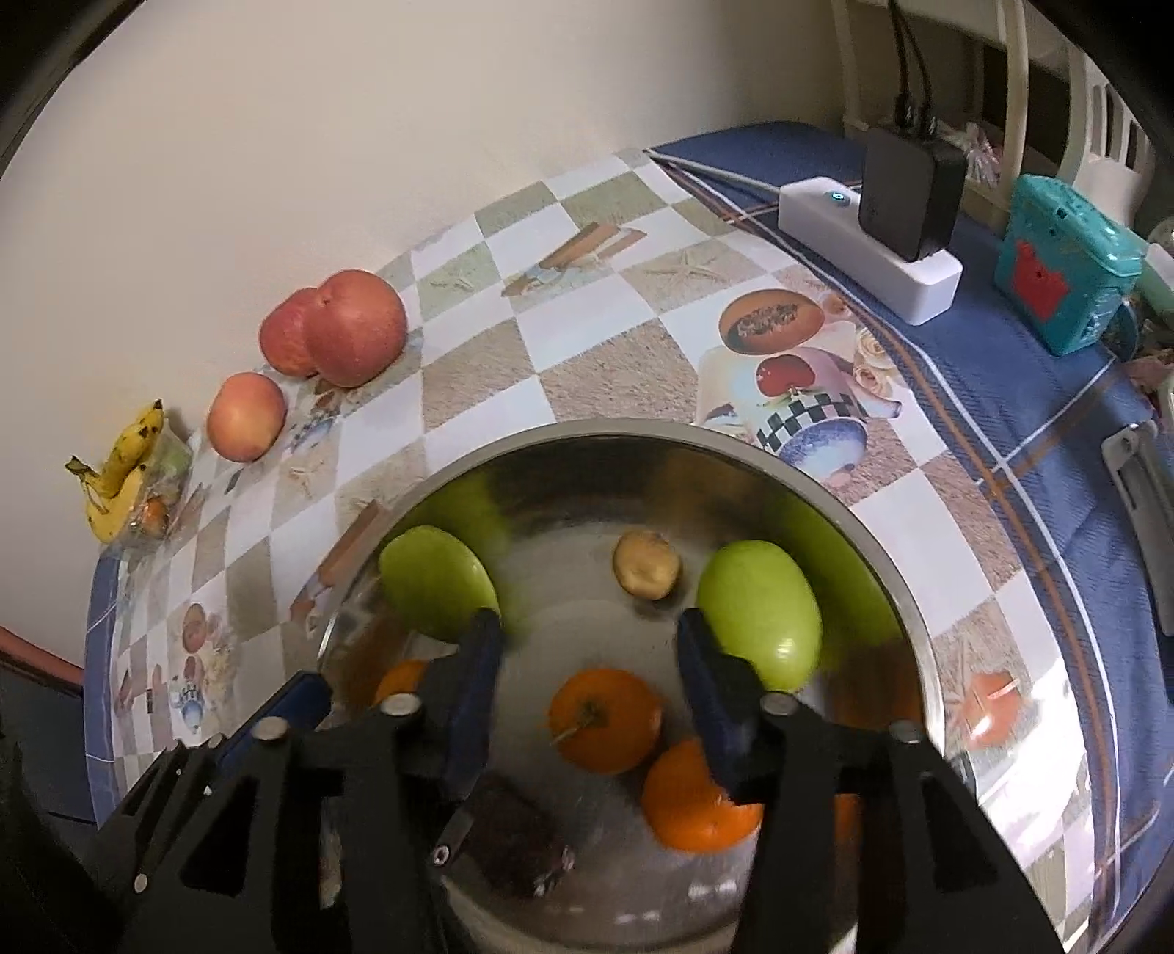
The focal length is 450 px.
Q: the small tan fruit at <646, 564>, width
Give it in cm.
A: about 2.4 cm
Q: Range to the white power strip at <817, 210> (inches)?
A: about 7.4 in
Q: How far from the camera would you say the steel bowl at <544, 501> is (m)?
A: about 0.179 m
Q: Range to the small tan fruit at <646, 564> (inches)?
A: about 5.9 in
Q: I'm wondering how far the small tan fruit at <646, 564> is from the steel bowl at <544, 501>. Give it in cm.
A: about 5.2 cm
